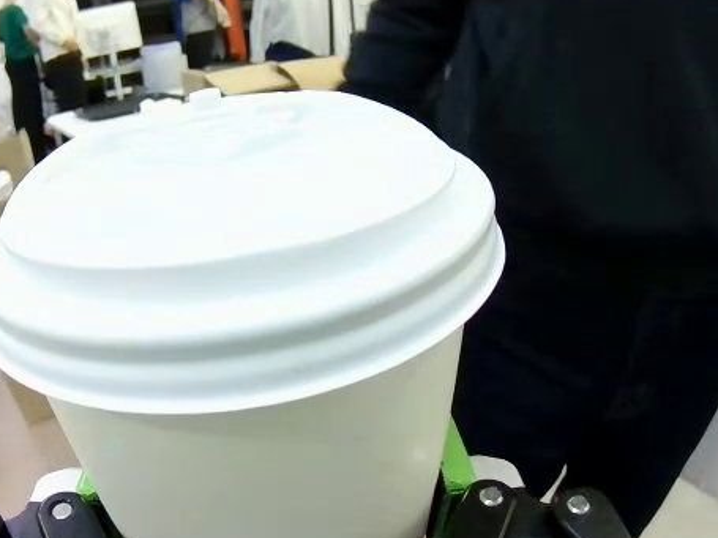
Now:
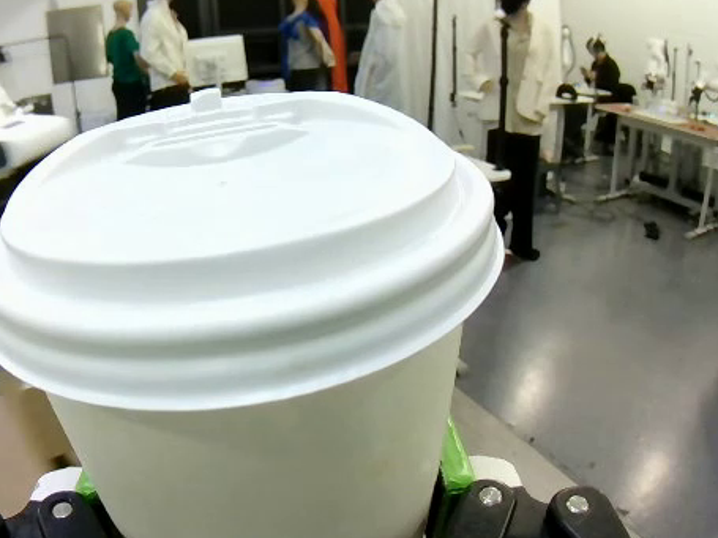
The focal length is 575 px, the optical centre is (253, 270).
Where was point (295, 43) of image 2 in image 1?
[189, 6]
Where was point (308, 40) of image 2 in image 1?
[201, 1]
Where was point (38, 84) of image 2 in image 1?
out of view
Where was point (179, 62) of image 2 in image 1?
[69, 30]
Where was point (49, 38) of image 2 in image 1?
out of view
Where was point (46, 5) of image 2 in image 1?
out of view
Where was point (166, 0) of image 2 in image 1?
out of view
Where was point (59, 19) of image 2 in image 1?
out of view
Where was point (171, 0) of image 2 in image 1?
out of view
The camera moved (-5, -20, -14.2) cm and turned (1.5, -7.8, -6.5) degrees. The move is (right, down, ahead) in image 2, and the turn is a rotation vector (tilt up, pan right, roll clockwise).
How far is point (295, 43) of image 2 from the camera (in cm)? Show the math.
Match in image 1: (189, 6)
Lens distortion: too large to triangulate
Depth by eye ≈ 557.6 cm
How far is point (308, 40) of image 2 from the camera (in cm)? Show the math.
Match in image 1: (201, 1)
Lens distortion: too large to triangulate
Depth by eye ≈ 553.1 cm
